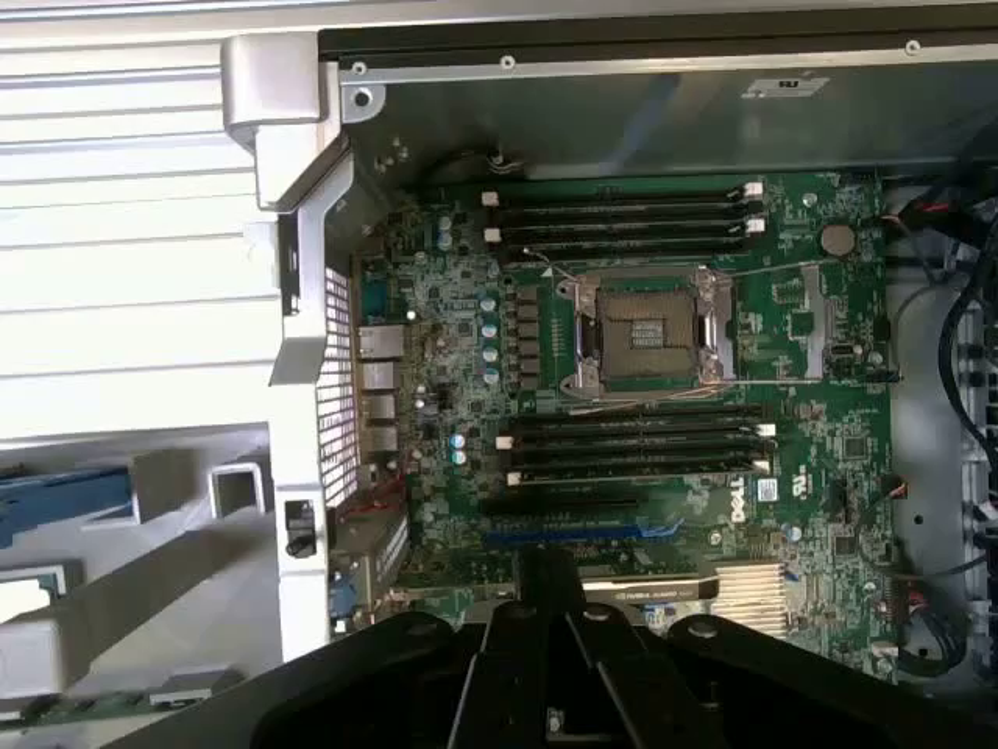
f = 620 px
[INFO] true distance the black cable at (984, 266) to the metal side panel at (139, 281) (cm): 48.6
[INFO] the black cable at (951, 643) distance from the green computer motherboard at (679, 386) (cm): 21.9
